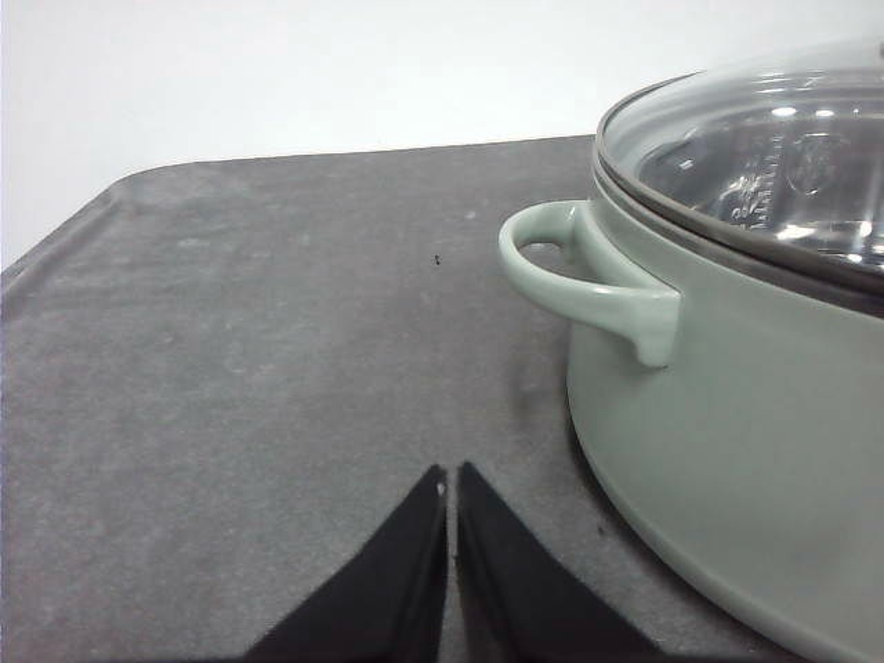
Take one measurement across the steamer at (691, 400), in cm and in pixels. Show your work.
Real size ≈ 21.8 cm
Edge pixels: (691, 73), (691, 584)
Size in the image = 584 − 73 = 511 px
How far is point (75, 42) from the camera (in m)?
0.655
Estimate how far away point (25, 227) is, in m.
0.755
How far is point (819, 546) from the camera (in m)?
0.162
